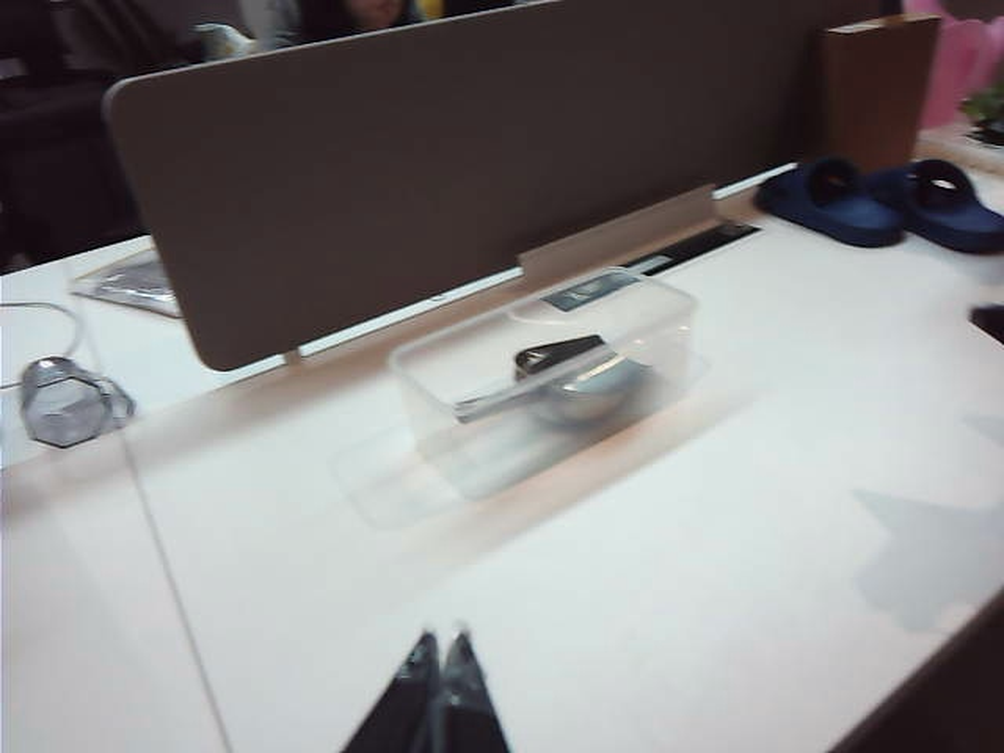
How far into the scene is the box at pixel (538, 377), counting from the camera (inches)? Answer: Roughly 23.4 in from the viewpoint.
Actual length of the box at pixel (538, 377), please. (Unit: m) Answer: close to 0.287 m
